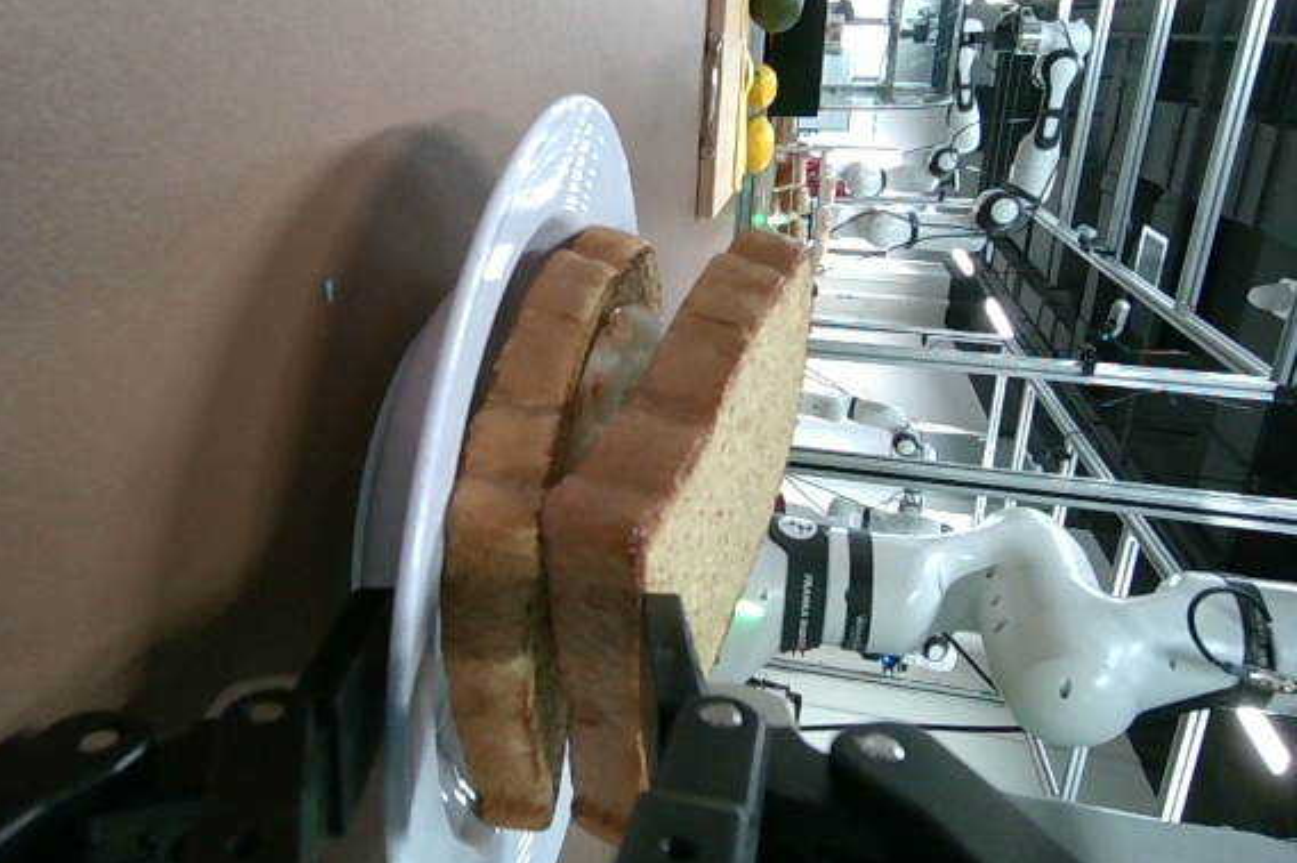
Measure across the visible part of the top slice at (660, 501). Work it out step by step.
Physical span ≈ 13.0 cm
Opposite edges: (569, 731), (768, 233)
Span in the image = √((768 − 569)² + (731 − 233)²) = 536 px
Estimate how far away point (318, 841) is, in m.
0.12
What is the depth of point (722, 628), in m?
0.25
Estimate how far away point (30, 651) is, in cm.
10.8
